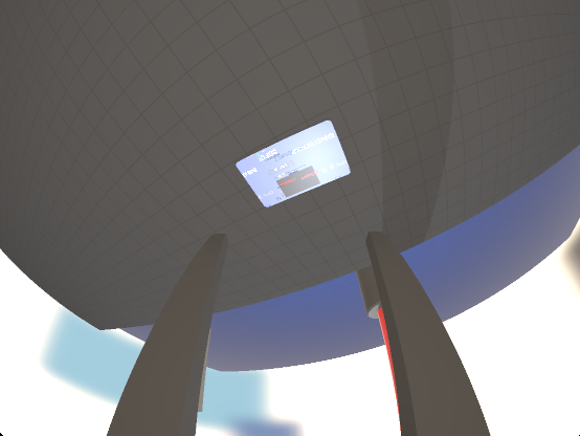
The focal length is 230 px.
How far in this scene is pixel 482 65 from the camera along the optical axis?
0.389 ft

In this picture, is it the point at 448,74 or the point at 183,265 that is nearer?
the point at 448,74

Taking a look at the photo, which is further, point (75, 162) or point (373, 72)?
point (75, 162)

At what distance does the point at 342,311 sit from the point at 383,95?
2549 mm

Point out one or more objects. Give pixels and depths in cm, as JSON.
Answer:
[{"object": "card", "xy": [295, 165], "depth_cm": 18.7}]

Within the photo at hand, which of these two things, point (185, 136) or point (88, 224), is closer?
point (185, 136)

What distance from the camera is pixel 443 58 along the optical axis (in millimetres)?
122

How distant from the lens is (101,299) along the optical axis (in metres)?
0.37

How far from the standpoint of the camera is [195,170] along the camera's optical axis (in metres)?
0.19

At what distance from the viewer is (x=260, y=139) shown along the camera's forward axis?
6.77 inches

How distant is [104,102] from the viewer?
13.3cm

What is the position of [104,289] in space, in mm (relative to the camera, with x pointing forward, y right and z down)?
(339, -375, 150)

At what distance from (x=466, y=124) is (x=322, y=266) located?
232 millimetres

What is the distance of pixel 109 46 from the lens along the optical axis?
10.3 centimetres

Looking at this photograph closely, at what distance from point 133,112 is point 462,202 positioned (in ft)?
1.17

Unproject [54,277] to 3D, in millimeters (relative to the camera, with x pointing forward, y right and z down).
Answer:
(333, -575, 154)

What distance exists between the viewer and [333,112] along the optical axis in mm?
159

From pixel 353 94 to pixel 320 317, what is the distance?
2.60 metres
